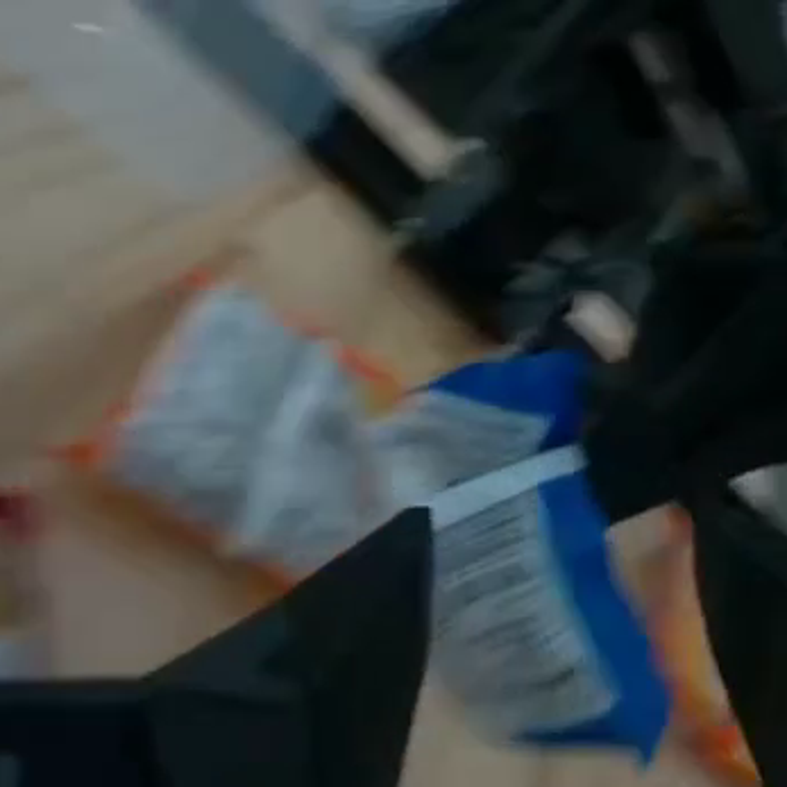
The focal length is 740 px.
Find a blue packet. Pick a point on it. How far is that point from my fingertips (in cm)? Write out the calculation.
Where the fingertips would meet: at (574, 543), depth ≈ 11.0 cm
Blue packet: at (538, 642), depth ≈ 16.6 cm
Forward = object depth − fingertip depth = 16.6 − 11.0 = 5.6 cm
Right of the fingertips ≈ -0.3 cm
Down from the fingertips ≈ 3.2 cm
Straight-line distance = √(forward² + right² + down²) = √(5.6² + (-0.3)² + 3.2²) = 6.5 cm
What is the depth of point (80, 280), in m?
0.313
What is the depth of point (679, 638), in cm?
43.2
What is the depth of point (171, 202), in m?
0.377
